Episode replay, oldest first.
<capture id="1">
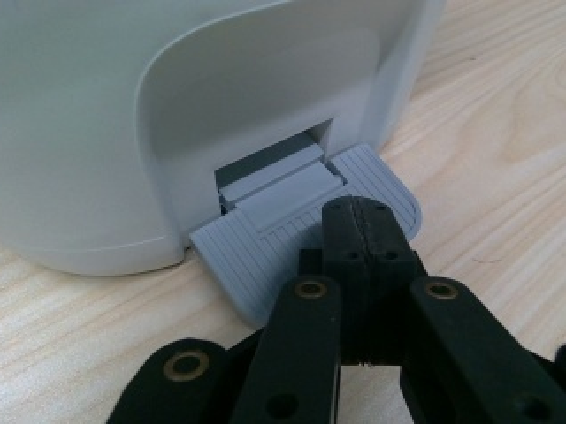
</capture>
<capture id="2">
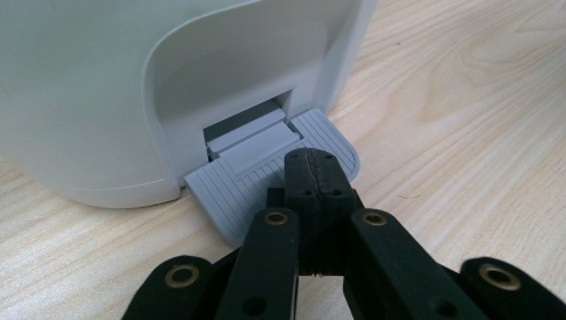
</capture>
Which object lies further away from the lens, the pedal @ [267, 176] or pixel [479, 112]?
pixel [479, 112]
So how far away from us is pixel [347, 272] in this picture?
7.6 cm
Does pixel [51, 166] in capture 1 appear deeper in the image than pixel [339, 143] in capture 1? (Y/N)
N
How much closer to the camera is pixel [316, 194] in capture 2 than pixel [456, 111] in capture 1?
9.5 cm
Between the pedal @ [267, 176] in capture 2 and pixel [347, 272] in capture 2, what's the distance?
5.1 cm
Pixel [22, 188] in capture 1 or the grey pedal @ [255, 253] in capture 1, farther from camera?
the grey pedal @ [255, 253] in capture 1
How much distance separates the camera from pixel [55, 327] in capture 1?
11.2 cm
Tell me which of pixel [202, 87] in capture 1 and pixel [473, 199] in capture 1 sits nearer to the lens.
pixel [202, 87] in capture 1
